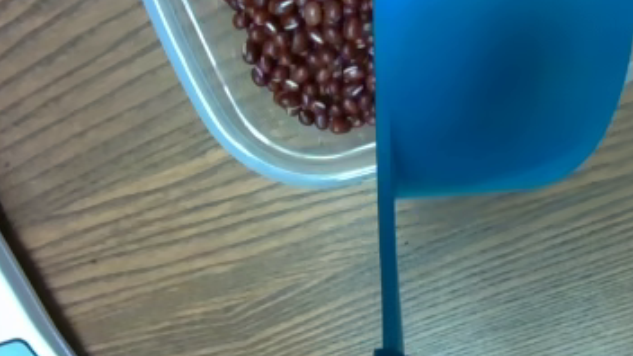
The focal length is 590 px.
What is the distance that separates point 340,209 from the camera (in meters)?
0.269

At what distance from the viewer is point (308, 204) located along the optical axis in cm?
27.1

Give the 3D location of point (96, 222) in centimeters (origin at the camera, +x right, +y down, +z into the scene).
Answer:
(-10.3, 2.1, 29.8)

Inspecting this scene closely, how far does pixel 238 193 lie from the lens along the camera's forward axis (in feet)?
0.910

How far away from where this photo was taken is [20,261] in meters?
0.313

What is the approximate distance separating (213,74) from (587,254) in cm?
17.7

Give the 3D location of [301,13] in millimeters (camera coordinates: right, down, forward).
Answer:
(-4, -55, 202)

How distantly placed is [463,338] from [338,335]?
0.200 feet

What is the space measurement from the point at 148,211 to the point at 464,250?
0.490 ft

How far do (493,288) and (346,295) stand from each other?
7.0 cm

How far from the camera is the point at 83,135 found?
0.286 metres

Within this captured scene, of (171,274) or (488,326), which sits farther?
(171,274)

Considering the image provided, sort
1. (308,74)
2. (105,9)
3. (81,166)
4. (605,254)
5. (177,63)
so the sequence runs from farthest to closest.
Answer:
(81,166), (105,9), (605,254), (308,74), (177,63)

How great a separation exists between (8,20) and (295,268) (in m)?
0.165

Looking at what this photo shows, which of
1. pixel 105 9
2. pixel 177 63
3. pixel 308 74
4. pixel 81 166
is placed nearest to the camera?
pixel 177 63

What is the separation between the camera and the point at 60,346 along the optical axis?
0.307m

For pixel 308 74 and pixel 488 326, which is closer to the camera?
pixel 308 74

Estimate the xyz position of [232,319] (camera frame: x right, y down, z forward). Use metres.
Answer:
(-0.040, 0.070, 0.297)

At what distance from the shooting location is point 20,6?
275mm

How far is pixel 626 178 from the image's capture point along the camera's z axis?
0.772 ft

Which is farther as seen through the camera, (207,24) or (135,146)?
(135,146)

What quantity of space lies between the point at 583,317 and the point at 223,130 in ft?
0.608

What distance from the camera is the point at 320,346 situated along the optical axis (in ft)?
0.954
